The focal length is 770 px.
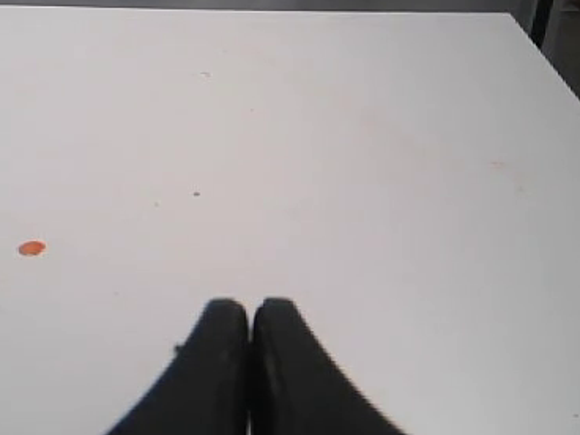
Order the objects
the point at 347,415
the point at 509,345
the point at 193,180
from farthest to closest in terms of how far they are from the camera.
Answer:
1. the point at 193,180
2. the point at 509,345
3. the point at 347,415

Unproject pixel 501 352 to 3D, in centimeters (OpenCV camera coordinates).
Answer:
(10.0, 6.4, 38.4)

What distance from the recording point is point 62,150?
492 mm

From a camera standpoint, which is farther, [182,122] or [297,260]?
[182,122]

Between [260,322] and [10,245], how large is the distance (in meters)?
0.34

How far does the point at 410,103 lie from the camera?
1.912ft

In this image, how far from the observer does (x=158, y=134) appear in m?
0.52

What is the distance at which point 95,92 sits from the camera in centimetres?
55.7

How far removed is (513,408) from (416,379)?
0.04m

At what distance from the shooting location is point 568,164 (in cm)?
53.0

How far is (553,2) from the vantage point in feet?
4.24

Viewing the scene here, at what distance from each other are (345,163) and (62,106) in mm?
203

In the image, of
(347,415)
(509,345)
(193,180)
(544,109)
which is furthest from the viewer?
(544,109)

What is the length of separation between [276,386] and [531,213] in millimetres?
418

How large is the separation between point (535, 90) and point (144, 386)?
410 millimetres

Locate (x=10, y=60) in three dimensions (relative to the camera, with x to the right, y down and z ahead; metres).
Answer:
(-0.218, -0.122, 0.589)

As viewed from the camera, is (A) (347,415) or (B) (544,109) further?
(B) (544,109)

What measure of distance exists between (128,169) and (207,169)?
49mm

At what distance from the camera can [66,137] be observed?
50.5cm

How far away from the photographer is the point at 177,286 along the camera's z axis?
399mm

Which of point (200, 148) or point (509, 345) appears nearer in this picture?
point (509, 345)

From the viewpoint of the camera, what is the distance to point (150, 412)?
8.3 centimetres

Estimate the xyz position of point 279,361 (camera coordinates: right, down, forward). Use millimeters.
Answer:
(-1, 17, 96)
